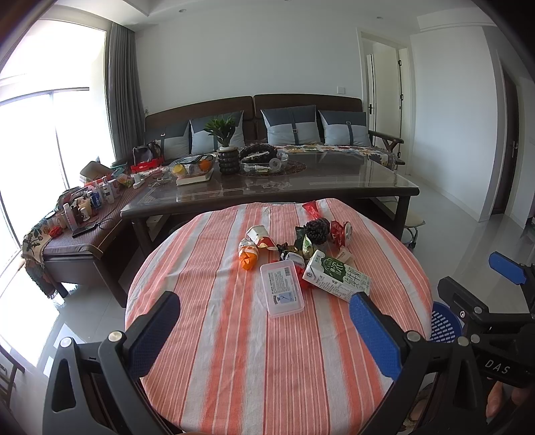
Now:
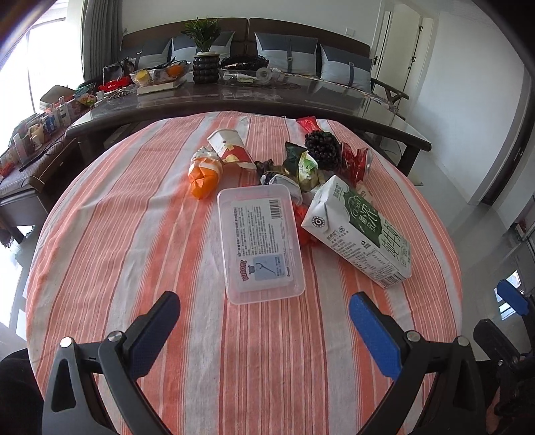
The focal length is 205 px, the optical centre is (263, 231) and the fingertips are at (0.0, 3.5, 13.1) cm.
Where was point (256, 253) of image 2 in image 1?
[280, 292]
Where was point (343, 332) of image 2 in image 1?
[330, 329]
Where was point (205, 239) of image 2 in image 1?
[253, 291]
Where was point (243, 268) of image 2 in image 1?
[274, 298]
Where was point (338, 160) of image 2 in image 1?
[325, 237]
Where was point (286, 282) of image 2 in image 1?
[295, 303]
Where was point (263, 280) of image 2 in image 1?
[284, 303]
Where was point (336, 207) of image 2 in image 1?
[316, 267]
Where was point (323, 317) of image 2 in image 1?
[318, 321]
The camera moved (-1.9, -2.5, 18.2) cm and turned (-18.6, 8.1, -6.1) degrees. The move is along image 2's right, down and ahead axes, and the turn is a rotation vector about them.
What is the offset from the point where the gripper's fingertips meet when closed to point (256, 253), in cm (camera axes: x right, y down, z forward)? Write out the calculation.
In image 1: (280, 292)
Lens distortion: too large to triangulate
Depth ≈ 14.6 cm
Right of the camera = (x - centre x) * depth / focal length = (256 - 263) * 14.6 / 205 = -0.5 cm
Down from the camera = (y - centre y) * depth / focal length = (253 - 231) * 14.6 / 205 = 1.6 cm
From the fingertips = (right, down, depth) - fingertips = (-0.5, 1.6, 14.6) - (0.0, 3.5, 13.1) = (-0.5, -1.9, 1.5) cm
Between the fingers? no
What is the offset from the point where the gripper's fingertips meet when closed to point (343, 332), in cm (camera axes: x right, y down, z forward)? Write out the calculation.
In image 1: (330, 329)
Lens distortion: too large to triangulate
Depth ≈ 15.3 cm
Right of the camera ≈ 6.9 cm
Down from the camera ≈ 8.8 cm
From the fingertips = (right, down, depth) - fingertips = (6.9, 8.8, 15.3) - (0.0, 3.5, 13.1) = (6.9, 5.3, 2.2) cm
Between the fingers? no
